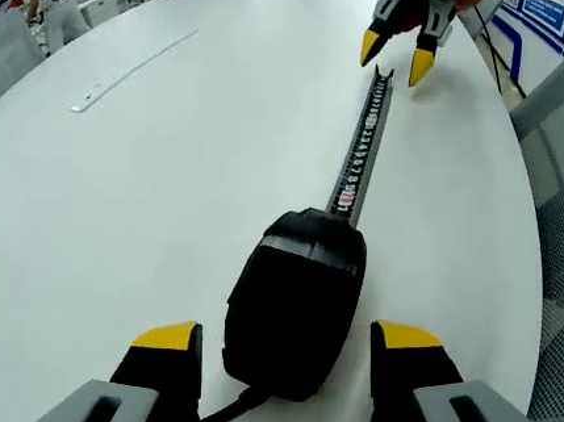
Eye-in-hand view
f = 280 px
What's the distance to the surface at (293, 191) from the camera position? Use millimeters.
216 millimeters
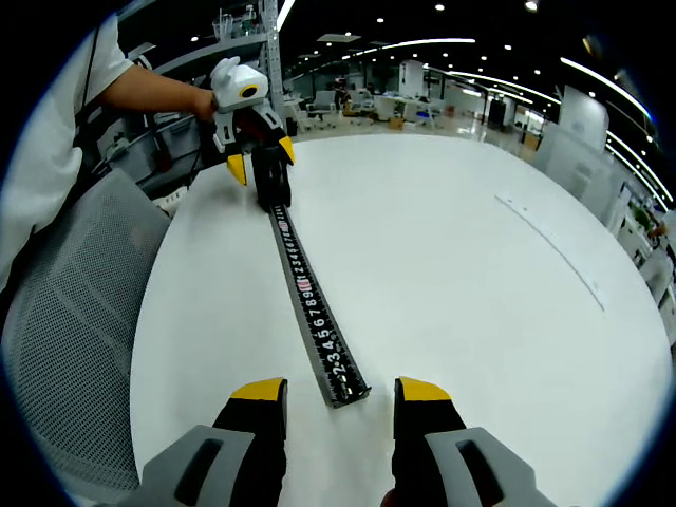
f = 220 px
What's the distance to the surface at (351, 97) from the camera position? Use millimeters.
4042 millimeters
